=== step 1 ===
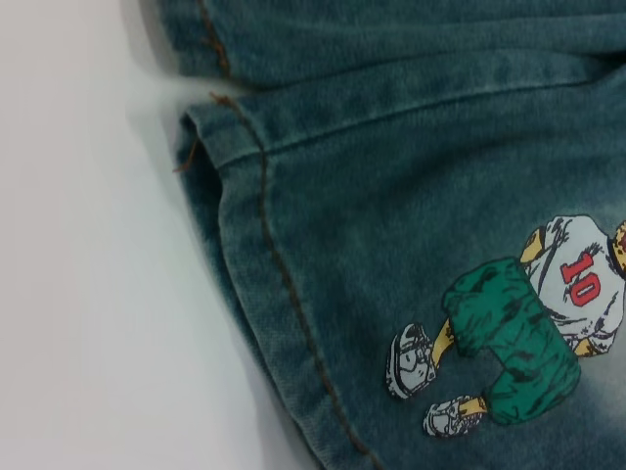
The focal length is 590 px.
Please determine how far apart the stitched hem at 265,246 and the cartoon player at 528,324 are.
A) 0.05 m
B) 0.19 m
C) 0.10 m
C
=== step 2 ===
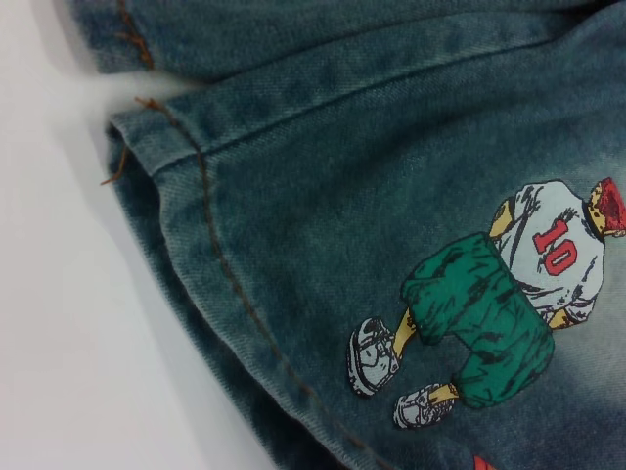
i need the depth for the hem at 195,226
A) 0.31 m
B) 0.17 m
B
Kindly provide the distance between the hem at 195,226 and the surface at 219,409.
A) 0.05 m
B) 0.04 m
A
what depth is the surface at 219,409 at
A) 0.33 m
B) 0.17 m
B
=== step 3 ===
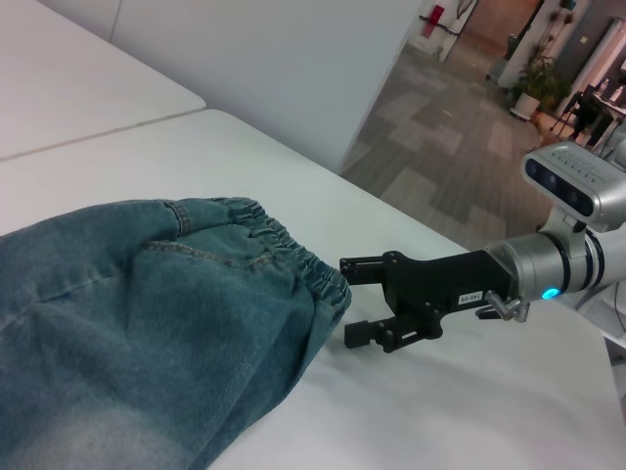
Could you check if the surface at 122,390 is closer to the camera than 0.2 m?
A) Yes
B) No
B
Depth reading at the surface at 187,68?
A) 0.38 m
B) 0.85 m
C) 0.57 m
B
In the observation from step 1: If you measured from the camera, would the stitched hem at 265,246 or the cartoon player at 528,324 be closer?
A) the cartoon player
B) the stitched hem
B
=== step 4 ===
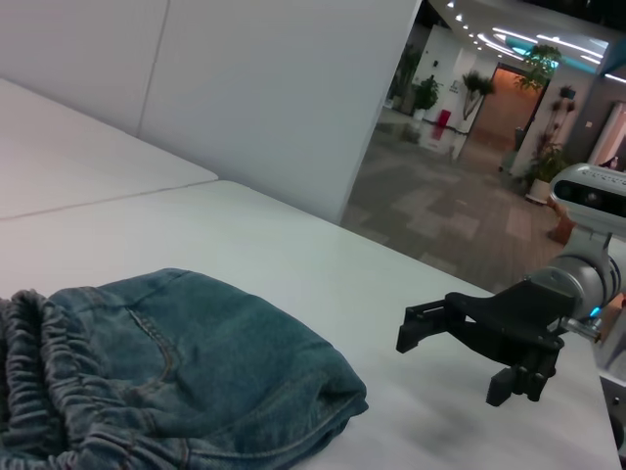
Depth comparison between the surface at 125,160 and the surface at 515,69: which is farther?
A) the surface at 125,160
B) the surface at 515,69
B
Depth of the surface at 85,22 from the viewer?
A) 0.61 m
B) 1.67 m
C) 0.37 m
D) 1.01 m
D
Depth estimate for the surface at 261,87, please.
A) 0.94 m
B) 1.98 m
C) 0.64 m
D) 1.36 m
A
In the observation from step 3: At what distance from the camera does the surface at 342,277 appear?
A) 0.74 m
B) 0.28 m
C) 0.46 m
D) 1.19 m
C
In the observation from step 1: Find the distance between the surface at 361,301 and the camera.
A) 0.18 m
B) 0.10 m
A
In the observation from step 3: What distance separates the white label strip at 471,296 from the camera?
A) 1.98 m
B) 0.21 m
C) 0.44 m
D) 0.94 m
C
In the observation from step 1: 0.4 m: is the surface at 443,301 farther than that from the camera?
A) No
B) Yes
A
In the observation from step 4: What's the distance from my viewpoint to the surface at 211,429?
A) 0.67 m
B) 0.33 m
B
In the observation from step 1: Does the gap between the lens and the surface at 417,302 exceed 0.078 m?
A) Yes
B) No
A
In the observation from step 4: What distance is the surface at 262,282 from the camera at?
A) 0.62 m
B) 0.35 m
A
